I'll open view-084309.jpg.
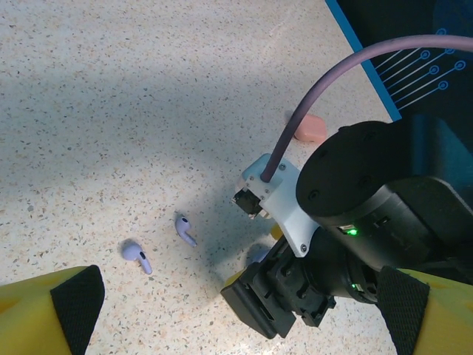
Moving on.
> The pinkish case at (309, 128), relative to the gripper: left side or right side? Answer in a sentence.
The lateral correction needed for the pinkish case at (309, 128) is to the right.
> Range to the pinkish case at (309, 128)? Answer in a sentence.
In camera coordinates, the pinkish case at (309, 128) has a depth of 16.7 inches.
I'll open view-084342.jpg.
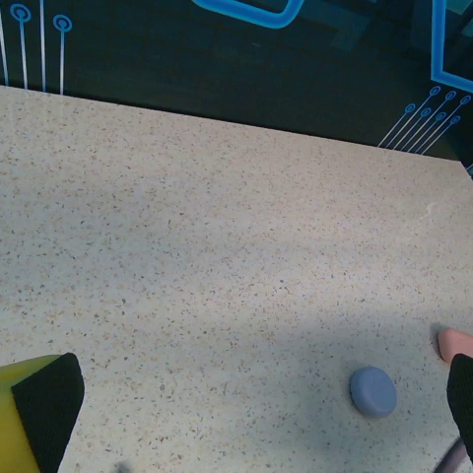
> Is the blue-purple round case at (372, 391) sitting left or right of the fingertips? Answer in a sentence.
Relative to my fingers, the blue-purple round case at (372, 391) is on my right.
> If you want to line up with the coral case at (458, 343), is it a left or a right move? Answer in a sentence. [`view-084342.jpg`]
In the photo, the coral case at (458, 343) is found to the right of the gripper.
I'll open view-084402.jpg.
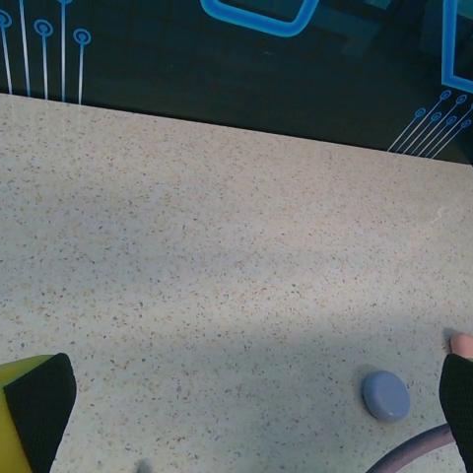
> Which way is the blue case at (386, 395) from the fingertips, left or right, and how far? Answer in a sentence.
To be in line with the blue case at (386, 395), the fingertips should slide 5.0 inches right.
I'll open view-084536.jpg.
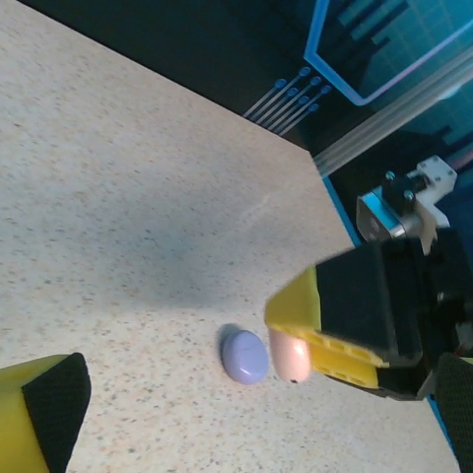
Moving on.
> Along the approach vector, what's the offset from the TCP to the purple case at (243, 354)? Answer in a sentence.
The gripper's remaining advance to be level with the purple case at (243, 354) is 7.4 inches.
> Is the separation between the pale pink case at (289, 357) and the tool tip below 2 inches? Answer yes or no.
no
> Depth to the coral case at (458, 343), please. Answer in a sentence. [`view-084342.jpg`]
The coral case at (458, 343) sits 18.1 inches from the camera.
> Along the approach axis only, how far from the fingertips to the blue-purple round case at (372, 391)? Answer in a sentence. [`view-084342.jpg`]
The forward offset of the blue-purple round case at (372, 391) from the gripper's fingertips along the tool axis is 7.9 inches.
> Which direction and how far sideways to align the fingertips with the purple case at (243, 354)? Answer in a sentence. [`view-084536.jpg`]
To be in line with the purple case at (243, 354), the fingertips should slide 0.7 inches left.
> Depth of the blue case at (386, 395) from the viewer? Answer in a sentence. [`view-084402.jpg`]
The blue case at (386, 395) lies at roughly 14.9 inches from the camera.
